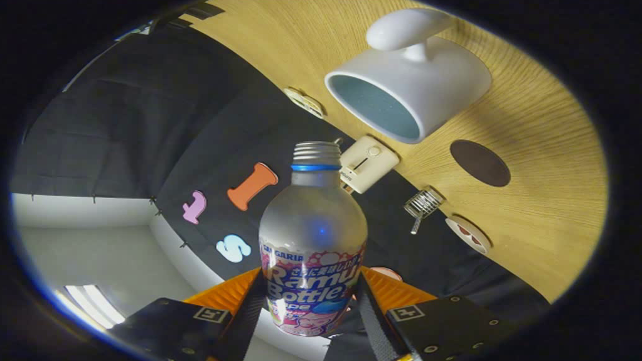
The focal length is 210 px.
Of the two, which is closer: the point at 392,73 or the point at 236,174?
the point at 392,73

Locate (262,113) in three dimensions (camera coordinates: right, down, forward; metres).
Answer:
(-0.265, -0.362, 0.881)

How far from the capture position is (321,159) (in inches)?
4.42

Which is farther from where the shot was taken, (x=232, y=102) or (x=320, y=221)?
(x=232, y=102)

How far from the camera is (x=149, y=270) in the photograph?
1.068 metres

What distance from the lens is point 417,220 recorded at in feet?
2.013

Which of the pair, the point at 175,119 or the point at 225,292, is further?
the point at 175,119

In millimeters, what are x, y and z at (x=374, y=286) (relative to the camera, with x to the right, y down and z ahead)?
(35, 75, 110)

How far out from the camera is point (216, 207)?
0.961 m

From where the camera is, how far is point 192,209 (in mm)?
979

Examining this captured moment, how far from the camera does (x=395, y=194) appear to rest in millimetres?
869

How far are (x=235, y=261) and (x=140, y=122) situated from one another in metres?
0.946

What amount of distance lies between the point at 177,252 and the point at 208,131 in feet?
3.656

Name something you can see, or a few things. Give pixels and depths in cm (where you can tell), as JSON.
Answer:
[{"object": "white cup", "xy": [408, 83], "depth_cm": 10.0}, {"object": "bottle", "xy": [312, 240], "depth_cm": 9.7}, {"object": "wooden table", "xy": [549, 215]}, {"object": "round white disc", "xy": [467, 233]}, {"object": "round dark coaster", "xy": [480, 162]}]

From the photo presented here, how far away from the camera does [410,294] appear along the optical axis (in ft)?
0.311

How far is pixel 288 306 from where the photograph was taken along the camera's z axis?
0.108 m

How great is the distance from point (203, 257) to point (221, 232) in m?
0.299

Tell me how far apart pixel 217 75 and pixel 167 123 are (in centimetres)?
33.3
